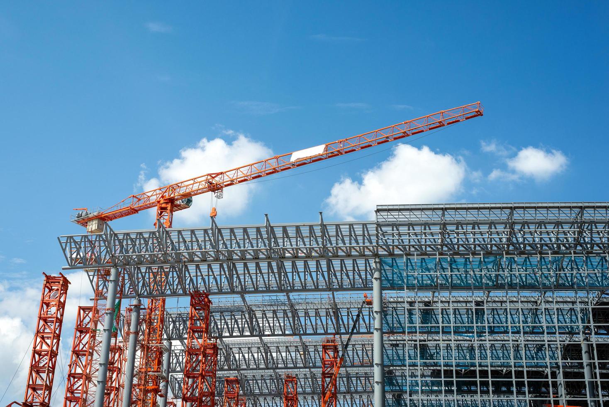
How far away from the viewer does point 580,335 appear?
46.7 meters

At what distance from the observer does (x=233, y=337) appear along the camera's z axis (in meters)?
59.8

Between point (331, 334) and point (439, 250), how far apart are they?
15.4 metres

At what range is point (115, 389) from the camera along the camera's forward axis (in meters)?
67.1

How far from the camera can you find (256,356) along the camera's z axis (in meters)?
74.2

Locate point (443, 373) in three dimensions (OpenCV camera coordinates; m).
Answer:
(9.66, 11.76, 48.69)

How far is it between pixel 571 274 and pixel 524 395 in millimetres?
15296

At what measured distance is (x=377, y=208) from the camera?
46875mm

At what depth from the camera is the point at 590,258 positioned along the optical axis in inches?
1869

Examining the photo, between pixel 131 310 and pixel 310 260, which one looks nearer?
pixel 310 260

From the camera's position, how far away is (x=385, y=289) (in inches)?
1892

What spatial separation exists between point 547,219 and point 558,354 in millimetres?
8711

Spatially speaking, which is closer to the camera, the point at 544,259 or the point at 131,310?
the point at 544,259

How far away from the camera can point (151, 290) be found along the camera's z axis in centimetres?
5219

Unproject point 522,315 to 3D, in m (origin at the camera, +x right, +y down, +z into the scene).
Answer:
(16.26, 8.37, 52.34)

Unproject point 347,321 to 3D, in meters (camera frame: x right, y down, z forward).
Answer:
(3.72, 10.12, 60.19)

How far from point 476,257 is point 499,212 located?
3546 millimetres

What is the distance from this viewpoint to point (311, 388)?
7825cm

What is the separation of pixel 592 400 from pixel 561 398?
5.97ft

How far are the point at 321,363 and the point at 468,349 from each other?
17.4m

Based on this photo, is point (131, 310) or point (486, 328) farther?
point (131, 310)
